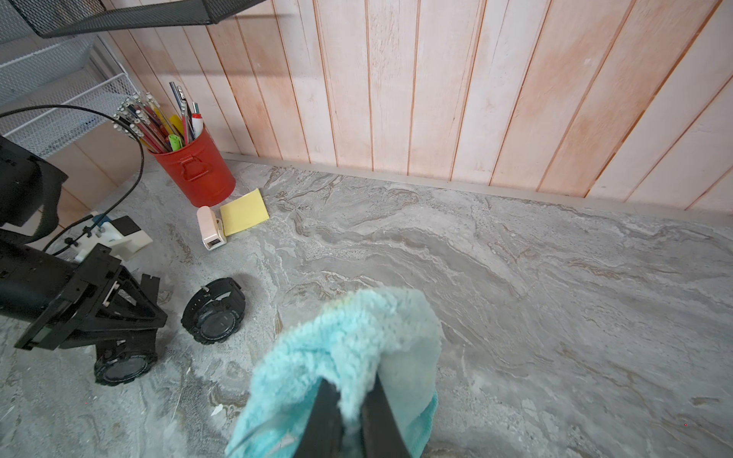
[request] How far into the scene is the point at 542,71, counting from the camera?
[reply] 31.9cm
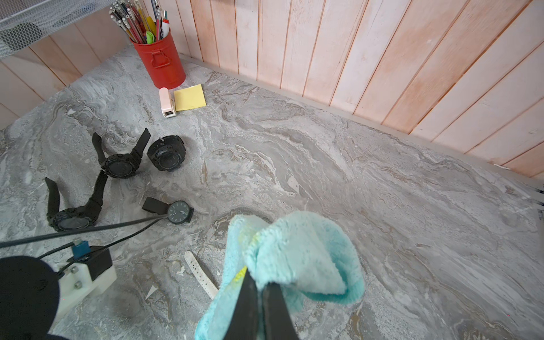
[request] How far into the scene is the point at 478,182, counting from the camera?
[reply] 37.9cm
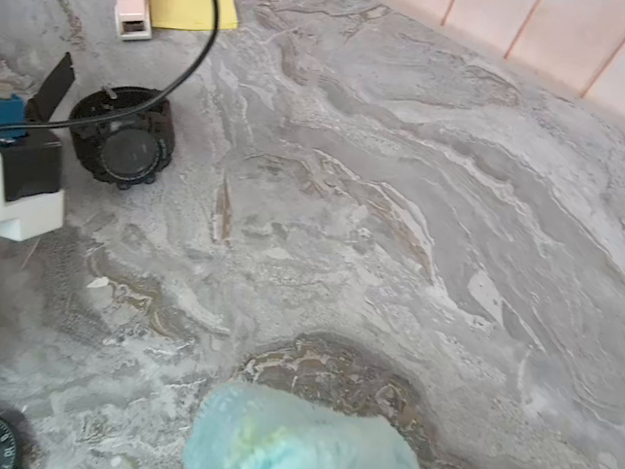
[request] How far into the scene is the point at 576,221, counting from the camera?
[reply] 39.0cm
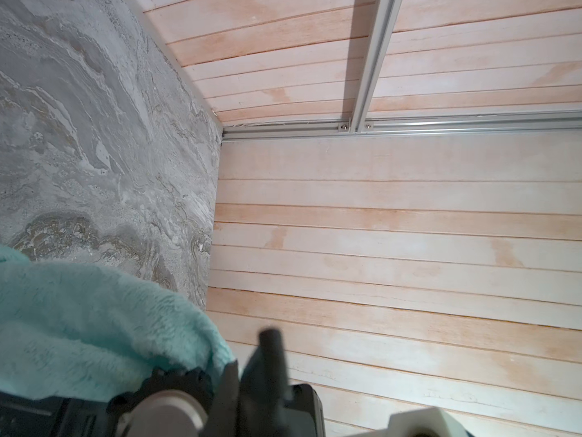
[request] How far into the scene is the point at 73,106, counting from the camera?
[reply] 27.5cm
